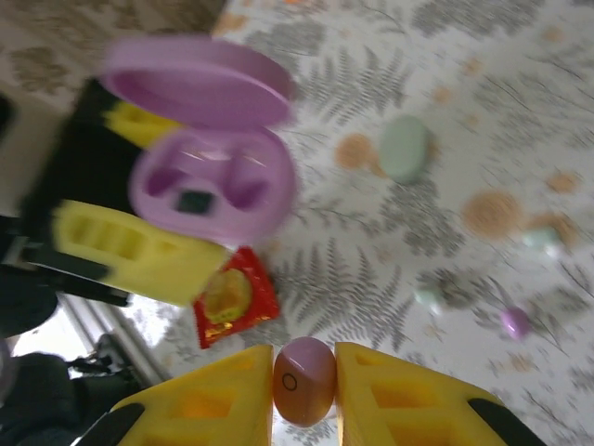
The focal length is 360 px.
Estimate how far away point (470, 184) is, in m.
0.30
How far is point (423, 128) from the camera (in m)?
0.31
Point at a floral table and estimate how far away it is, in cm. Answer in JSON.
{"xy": [371, 251], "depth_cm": 33.4}
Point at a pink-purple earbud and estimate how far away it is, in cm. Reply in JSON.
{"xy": [303, 383], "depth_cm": 8.3}
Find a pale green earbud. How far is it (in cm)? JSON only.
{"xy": [429, 297], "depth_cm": 28.3}
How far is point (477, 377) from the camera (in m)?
0.26
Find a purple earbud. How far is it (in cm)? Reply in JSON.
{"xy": [513, 321], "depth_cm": 24.8}
